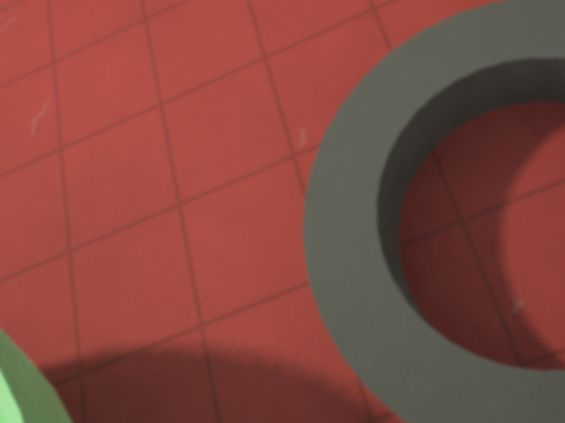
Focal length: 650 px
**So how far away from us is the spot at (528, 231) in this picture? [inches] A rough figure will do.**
approximately 7 inches

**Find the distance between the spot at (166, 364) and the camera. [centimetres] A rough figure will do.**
approximately 19 centimetres

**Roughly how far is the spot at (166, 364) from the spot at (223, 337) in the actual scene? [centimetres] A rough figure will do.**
approximately 2 centimetres

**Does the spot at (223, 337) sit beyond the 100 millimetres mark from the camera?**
yes

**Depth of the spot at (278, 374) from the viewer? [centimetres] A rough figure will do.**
approximately 18 centimetres

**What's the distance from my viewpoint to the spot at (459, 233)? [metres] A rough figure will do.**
approximately 0.17 metres

